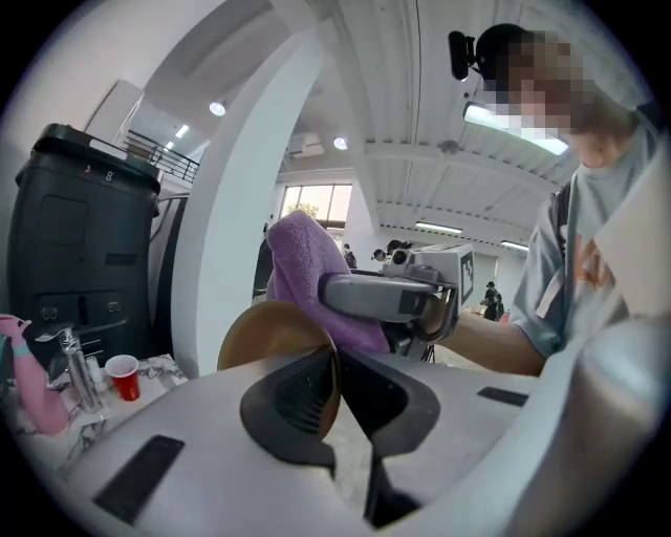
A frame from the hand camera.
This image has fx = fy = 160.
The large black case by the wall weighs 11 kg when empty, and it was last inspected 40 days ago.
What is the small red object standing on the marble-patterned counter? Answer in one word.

Cup

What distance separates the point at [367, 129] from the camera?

around 155.1cm

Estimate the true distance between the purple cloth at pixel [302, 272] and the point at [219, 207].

around 43.2cm

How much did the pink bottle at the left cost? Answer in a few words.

Can't tell from the photo.

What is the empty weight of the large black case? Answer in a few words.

11 kg

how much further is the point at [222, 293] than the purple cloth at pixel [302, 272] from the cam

around 32.5cm

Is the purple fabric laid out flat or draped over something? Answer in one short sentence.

It is draped and bunched up by the other gripper.

